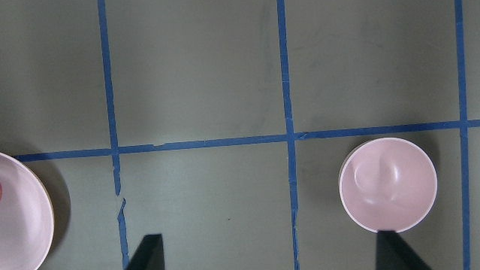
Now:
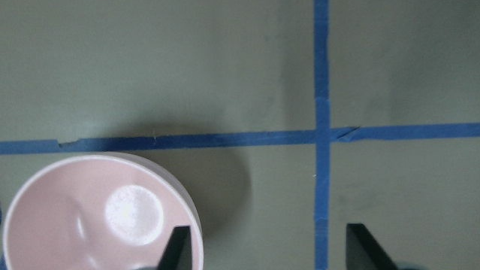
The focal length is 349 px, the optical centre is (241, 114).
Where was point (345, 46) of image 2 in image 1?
[298, 92]
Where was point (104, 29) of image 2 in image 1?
[178, 88]
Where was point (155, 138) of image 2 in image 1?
[205, 142]
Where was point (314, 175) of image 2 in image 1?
[287, 158]
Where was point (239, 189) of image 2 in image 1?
[249, 167]
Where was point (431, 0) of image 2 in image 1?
[338, 68]
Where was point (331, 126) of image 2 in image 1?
[294, 132]
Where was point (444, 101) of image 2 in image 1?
[349, 117]
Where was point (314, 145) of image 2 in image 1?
[286, 142]
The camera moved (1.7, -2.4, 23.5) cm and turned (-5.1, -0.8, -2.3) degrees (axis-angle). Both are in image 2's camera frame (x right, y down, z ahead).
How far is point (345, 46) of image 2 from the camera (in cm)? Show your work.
Same point in image 1: (298, 92)
Lens distortion: small
Corrected for the turn = (298, 92) rotated by (5.1, 0.8, 2.3) degrees = (305, 63)
Parallax in x = 305 - 345 = -40 px
Pixels from centre = 305 - 241 = 64 px
Depth = (focal length · move right - pixels from centre · move ahead) / parallax = (349 · 1.7 - 64 · 23.5) / (-40) = (593.3 - 1504) / (-40) = -910.7 / (-40) = 22.8 cm
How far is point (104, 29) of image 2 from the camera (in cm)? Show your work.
Same point in image 1: (178, 88)
Lens distortion: small
Corrected for the turn = (178, 88) rotated by (5.1, 0.8, 2.3) degrees = (184, 54)
Parallax in x = 184 - 104 = 80 px
Pixels from centre = 184 - 241 = -57 px
Depth = (focal length · move right - pixels from centre · move ahead) / parallax = (349 · 1.7 - (-57) · 23.5) / 80 = (593.3 - (-1339.5)) / 80 = 1932.8 / 80 = 24.2 cm
